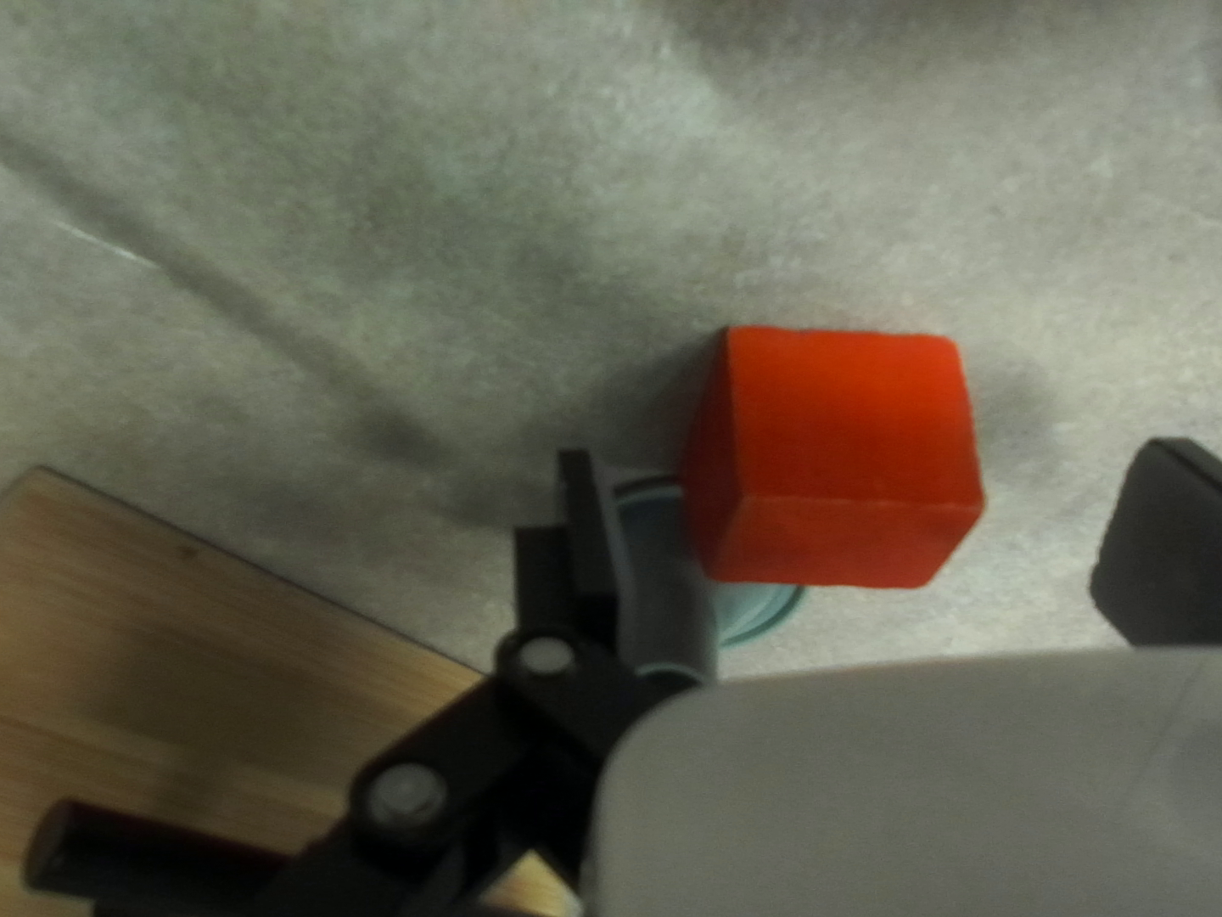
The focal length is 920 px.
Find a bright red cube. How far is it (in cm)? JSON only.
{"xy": [845, 452], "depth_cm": 14.5}
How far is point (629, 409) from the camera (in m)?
0.170
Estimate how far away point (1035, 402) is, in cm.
16.6
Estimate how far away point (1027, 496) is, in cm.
18.8
